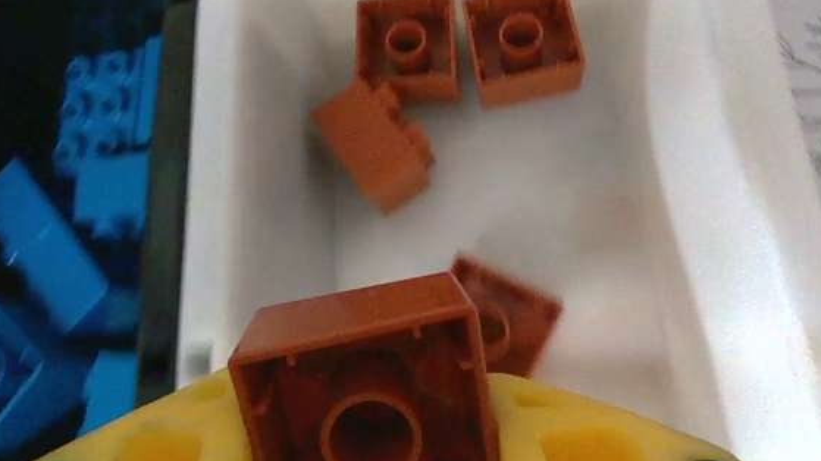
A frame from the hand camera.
Prompt: Checking alignment with the white tray @ (736, 213): does the arm go left or right?
Response: right

Prompt: what's the in-plane offset to the orange brick @ (369, 376) from the tool tip's line
Measure in mm. Roughly is fine.
Response: 2 millimeters left and 16 millimeters up

Prompt: What is the remaining forward travel for the fingers to reach the white tray @ (736, 213) (mm)? Roughly is fine.
Response: 26 millimeters

